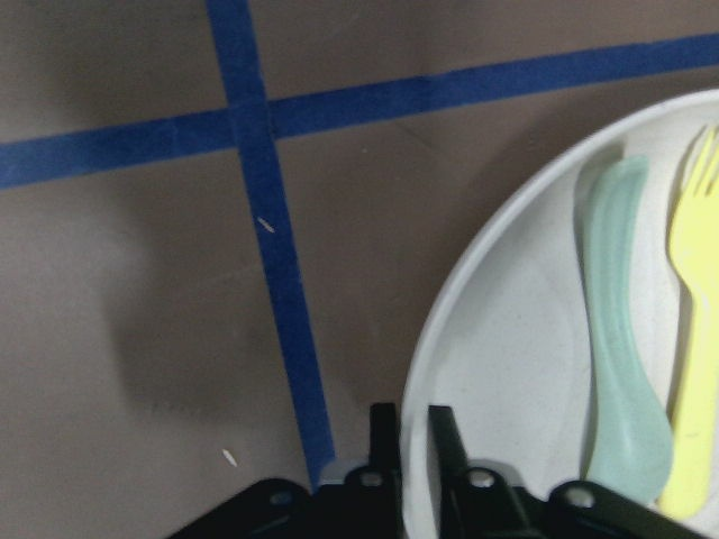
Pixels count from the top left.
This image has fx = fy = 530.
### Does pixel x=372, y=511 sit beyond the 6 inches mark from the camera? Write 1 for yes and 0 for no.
0

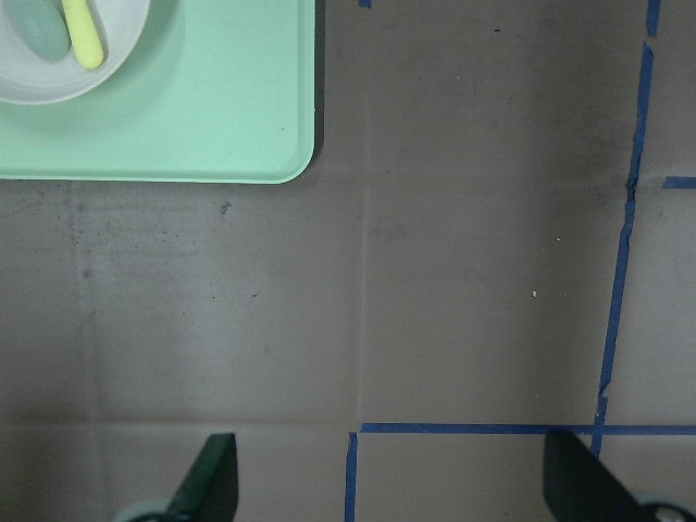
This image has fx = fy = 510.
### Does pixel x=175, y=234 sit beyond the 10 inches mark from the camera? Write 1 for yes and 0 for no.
1

